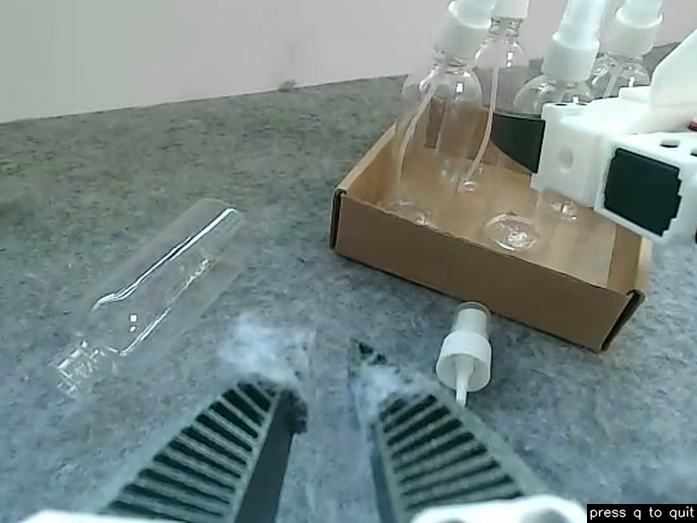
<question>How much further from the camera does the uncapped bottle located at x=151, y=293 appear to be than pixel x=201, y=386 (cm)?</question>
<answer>approx. 3.9 cm</answer>
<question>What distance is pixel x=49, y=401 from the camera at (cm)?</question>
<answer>approx. 23.3 cm</answer>
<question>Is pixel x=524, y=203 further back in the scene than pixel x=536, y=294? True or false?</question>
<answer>true</answer>
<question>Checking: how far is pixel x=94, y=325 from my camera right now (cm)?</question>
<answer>approx. 26.6 cm</answer>
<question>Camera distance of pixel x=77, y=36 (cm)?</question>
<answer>approx. 38.9 cm</answer>
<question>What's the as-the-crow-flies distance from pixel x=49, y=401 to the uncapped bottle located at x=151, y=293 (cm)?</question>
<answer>approx. 7.2 cm</answer>
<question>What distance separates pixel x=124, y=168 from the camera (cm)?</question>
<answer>approx. 37.0 cm</answer>
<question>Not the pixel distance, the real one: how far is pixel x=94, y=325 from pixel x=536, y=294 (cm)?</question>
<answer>approx. 21.0 cm</answer>
